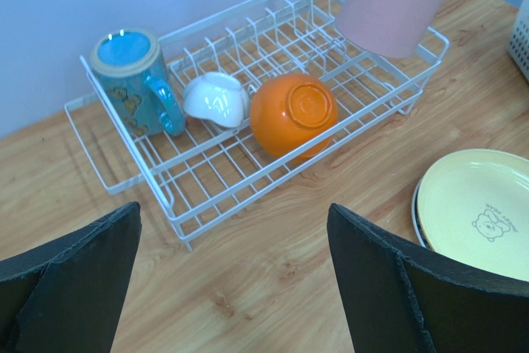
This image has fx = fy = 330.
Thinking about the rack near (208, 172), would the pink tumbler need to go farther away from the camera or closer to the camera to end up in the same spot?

Farther.

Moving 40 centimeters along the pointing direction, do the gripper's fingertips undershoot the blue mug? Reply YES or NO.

NO.

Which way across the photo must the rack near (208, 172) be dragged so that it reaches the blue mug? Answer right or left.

Left.

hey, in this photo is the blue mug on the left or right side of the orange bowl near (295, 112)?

Left.

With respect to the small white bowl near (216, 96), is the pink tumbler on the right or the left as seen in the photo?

Right.

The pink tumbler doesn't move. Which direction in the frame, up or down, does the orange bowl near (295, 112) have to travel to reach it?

Up.

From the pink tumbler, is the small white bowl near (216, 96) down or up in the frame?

Down.

